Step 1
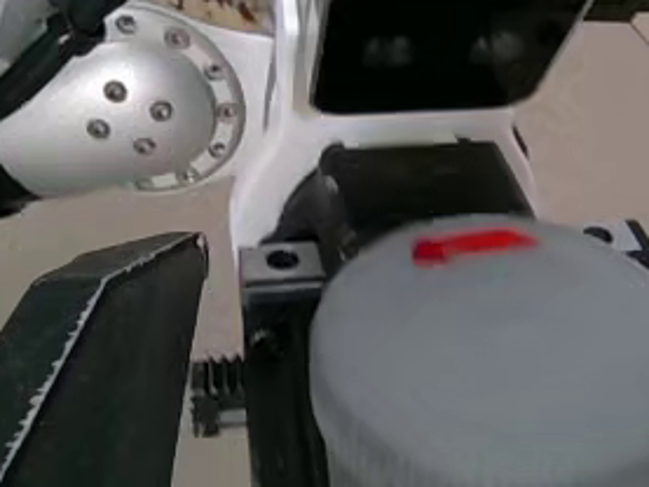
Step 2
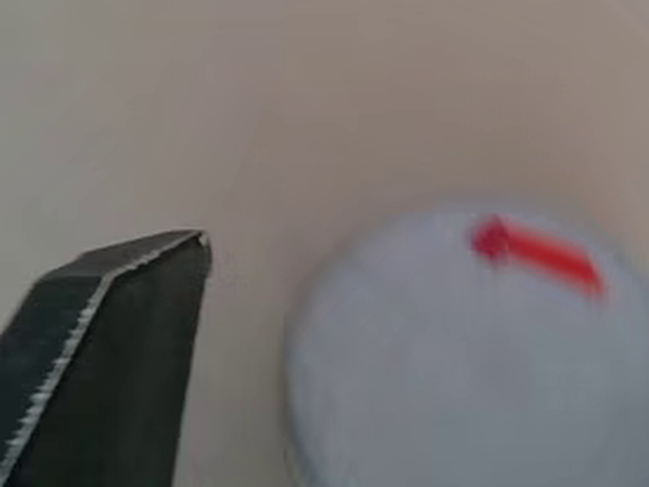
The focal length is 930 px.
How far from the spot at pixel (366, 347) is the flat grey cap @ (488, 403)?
1.7 cm
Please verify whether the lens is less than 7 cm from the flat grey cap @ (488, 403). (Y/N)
N
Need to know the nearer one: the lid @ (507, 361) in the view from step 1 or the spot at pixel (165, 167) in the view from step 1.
The lid @ (507, 361) in the view from step 1
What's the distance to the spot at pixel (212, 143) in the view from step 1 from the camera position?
24.9 cm
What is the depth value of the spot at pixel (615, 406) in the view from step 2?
11.4 cm
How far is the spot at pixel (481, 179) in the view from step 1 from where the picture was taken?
16.1 cm
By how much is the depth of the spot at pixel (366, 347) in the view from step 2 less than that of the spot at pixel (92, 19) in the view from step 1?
4.1 cm
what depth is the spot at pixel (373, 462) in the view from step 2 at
11.3 cm
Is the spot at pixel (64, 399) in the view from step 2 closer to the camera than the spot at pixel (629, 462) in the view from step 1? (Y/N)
Y
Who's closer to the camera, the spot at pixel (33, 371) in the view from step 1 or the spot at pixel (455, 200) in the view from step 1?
The spot at pixel (33, 371) in the view from step 1
